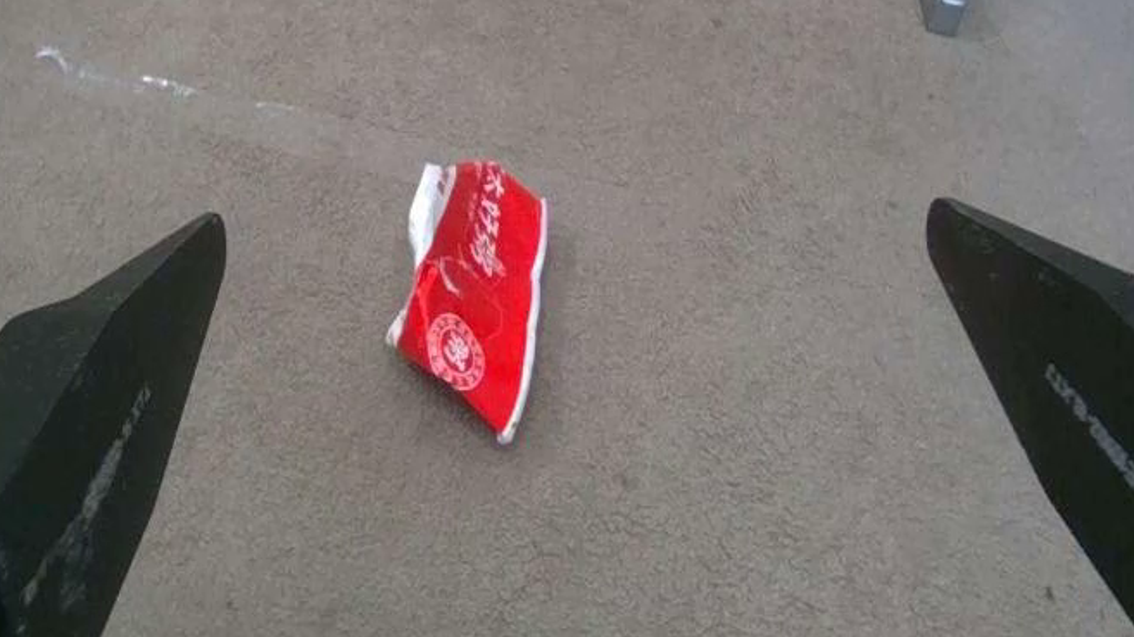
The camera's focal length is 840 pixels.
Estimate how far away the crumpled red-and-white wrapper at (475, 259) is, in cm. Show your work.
True size ~ 15.1 cm
Endpoints: (453, 392), (492, 162)
Apparent size = sqrt((492 - 453)**2 + (392 - 162)**2) = 233 px
Depth = focal length * true size / apparent size = 840 * 15.1 / 233 = 54.4 cm
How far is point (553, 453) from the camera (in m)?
0.517
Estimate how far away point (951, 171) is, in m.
0.740
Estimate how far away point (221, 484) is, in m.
0.476
